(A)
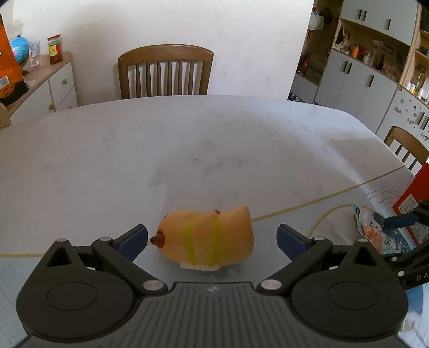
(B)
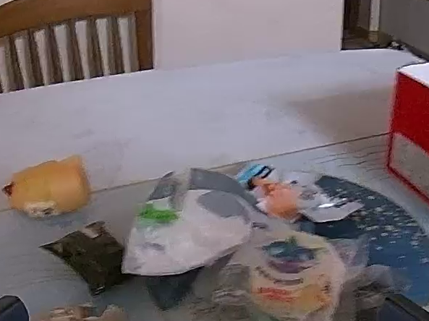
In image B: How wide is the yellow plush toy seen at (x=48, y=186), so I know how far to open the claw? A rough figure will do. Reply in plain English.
The yellow plush toy seen at (x=48, y=186): about 5 centimeters.
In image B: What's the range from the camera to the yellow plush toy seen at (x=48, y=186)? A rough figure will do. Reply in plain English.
That's 45 centimeters.
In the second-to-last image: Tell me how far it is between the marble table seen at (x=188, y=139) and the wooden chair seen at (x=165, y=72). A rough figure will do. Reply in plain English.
That's roughly 76 centimeters.
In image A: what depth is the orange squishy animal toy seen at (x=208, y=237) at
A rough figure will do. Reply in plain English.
Its depth is about 13 centimeters.
